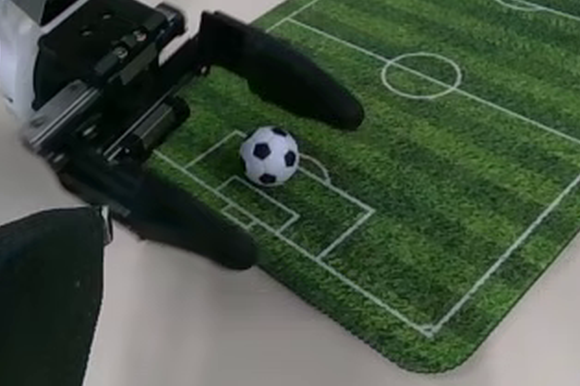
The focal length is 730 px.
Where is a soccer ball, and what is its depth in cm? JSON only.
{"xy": [272, 150], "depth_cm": 28.0}
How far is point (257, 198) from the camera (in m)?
0.284
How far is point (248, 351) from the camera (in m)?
0.235
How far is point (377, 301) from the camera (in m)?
0.240
